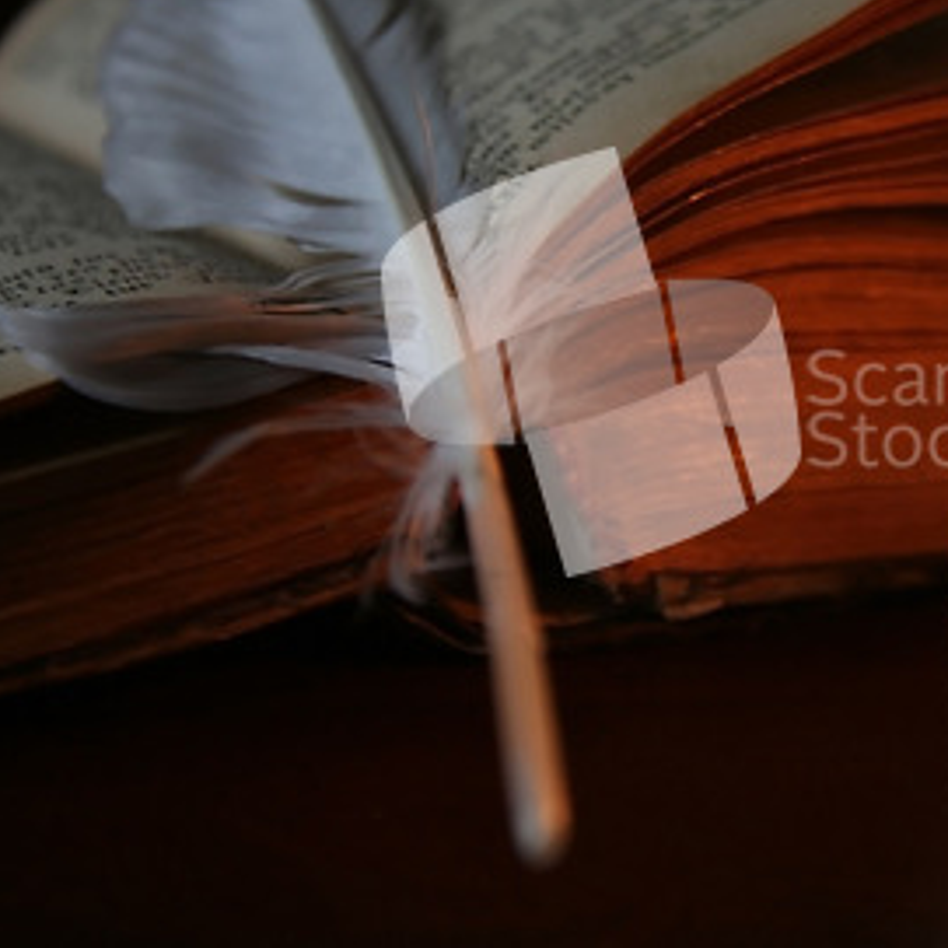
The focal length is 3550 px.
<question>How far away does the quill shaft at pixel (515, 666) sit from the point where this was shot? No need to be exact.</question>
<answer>It's about 0.29 metres away.</answer>
